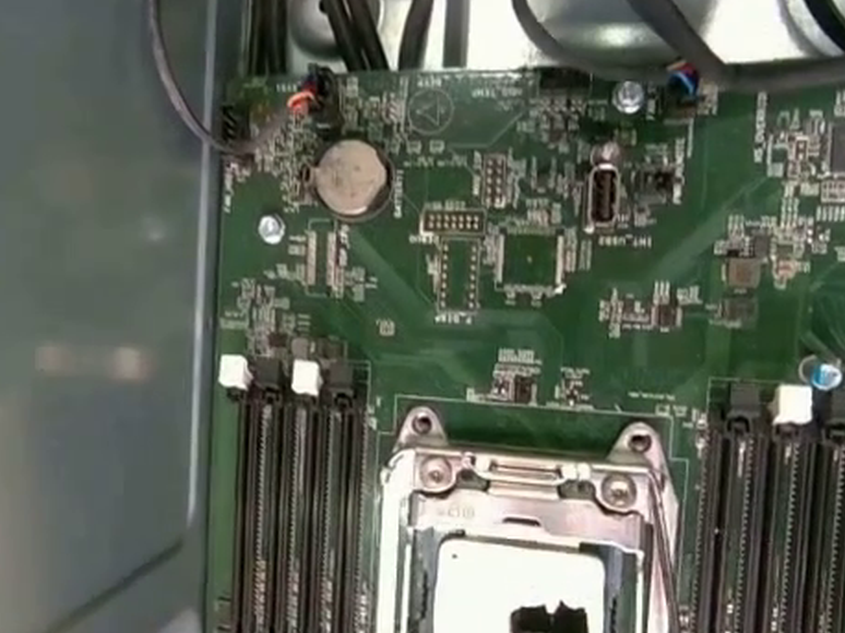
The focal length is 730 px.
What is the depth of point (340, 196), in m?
0.195
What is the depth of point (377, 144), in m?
0.193
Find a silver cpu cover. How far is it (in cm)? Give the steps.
Position in the image: (491, 534)
Edge pixels: (381, 549), (674, 551)
Apparent size = √((674 − 381)² + (551 − 549)²) = 293 px
True size ≈ 7.4 cm
Distance = focal length × true size ÷ apparent size = 730 × 7.4 ÷ 293 = 18.4 cm
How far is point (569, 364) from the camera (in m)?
0.187
